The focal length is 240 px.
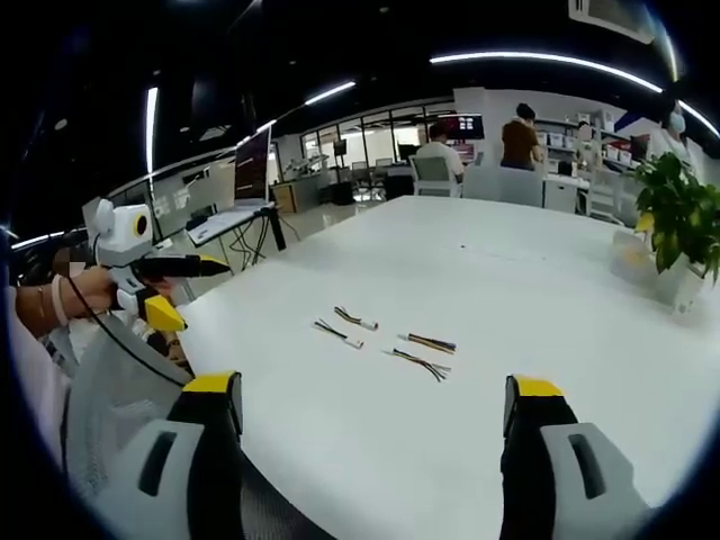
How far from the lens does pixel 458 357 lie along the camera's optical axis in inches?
10.65

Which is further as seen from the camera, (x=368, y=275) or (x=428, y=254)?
(x=428, y=254)

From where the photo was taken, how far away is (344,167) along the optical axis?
5.22 metres

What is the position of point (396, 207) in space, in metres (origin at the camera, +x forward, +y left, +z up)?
(1.014, -0.126, 0.290)

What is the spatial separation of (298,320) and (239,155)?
2.452ft

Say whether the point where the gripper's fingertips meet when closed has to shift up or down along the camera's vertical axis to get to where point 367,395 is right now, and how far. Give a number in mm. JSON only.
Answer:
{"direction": "down", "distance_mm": 82}

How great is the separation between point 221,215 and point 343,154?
4470 millimetres

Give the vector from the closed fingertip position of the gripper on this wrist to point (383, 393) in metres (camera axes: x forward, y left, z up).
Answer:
(0.115, -0.006, -0.080)

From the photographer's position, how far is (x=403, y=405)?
224 mm

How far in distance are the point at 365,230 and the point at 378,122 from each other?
18.679ft

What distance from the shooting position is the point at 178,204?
4241 mm

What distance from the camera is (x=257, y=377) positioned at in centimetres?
27.7

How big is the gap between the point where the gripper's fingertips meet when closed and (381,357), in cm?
17.4

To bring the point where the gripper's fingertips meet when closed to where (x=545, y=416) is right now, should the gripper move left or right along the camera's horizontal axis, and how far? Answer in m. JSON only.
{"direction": "right", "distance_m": 0.056}

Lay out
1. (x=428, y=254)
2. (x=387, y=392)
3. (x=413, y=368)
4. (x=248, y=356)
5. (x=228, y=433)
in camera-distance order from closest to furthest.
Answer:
(x=228, y=433), (x=387, y=392), (x=413, y=368), (x=248, y=356), (x=428, y=254)

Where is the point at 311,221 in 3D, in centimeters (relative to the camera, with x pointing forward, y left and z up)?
(400.7, 99.6, 91.5)

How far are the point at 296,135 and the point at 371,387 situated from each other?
698.0cm

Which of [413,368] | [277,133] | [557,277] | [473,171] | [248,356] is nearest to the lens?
[413,368]

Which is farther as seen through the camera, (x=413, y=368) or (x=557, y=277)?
(x=557, y=277)

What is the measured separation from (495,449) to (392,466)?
0.10 m

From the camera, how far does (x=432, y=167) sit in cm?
224.8

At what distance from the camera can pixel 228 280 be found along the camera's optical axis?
1.887 feet

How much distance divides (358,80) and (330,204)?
294.8cm

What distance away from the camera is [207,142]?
409.3 cm

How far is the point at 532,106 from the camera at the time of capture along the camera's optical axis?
3.29m

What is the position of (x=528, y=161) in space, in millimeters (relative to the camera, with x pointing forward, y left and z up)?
(1809, -1627, 1138)
